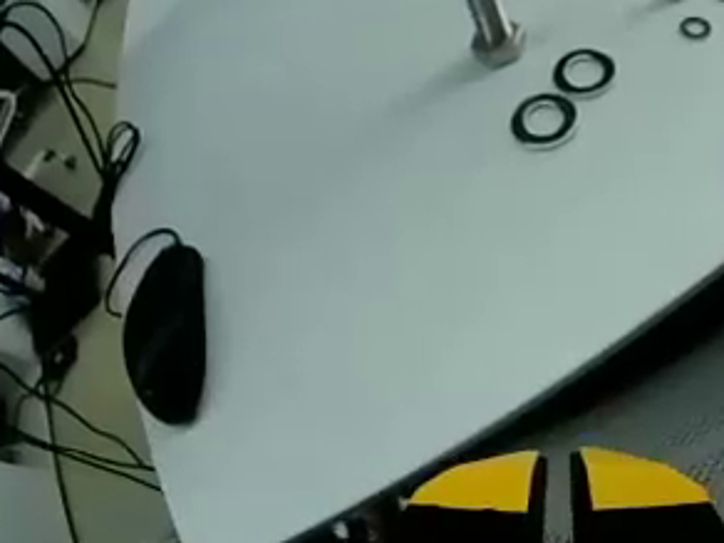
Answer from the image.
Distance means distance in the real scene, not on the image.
Euclidean the point at 578,397–the point at 626,177: 11 cm
the point at 631,179/the point at 187,164 closer to camera: the point at 631,179
extra camera distance the point at 534,78 compared to the point at 670,308: 7 cm
viewer distance to the point at 578,397: 22 cm
which farther the point at 246,427 vs the point at 626,177: the point at 246,427
